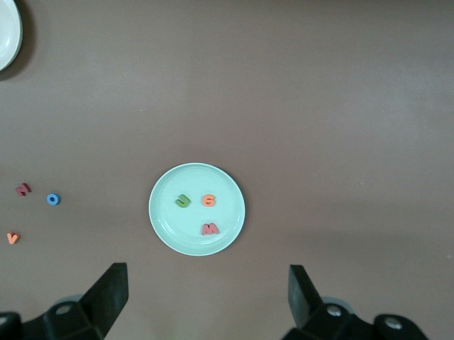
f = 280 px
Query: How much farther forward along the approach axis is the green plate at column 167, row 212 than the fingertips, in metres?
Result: Approx. 0.416 m
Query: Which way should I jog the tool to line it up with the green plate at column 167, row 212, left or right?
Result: Left
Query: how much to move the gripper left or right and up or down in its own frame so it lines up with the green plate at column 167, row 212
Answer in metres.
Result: Left by 0.117 m, down by 0.078 m
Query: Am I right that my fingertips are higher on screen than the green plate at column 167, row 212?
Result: No
